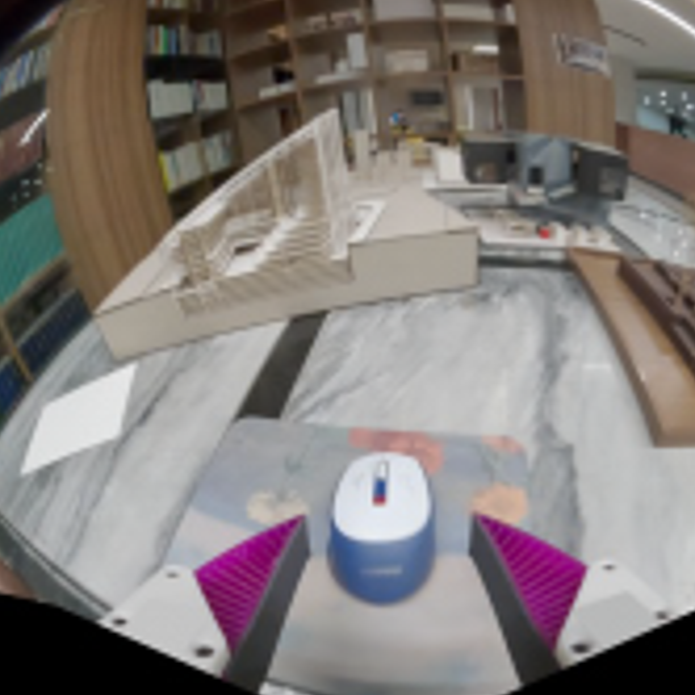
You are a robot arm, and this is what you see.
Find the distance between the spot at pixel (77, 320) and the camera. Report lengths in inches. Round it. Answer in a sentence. Looking through the camera, the spot at pixel (77, 320) is about 48 in away.
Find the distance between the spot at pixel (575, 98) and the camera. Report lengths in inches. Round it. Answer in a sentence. Looking through the camera, the spot at pixel (575, 98) is about 68 in away.
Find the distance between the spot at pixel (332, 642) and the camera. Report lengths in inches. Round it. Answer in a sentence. Looking through the camera, the spot at pixel (332, 642) is about 6 in away.
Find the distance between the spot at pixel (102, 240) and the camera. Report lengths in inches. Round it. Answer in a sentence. Looking through the camera, the spot at pixel (102, 240) is about 54 in away.
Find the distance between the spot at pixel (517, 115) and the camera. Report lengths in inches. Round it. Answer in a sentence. Looking through the camera, the spot at pixel (517, 115) is about 85 in away.
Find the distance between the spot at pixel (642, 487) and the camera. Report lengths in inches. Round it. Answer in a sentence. Looking through the camera, the spot at pixel (642, 487) is about 8 in away.
